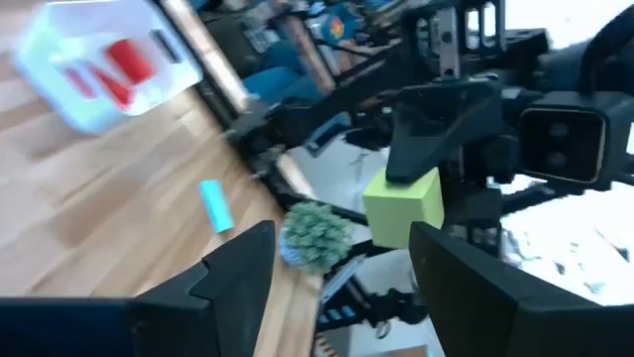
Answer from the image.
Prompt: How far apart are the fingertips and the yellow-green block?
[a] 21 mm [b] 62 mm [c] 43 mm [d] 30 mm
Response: c

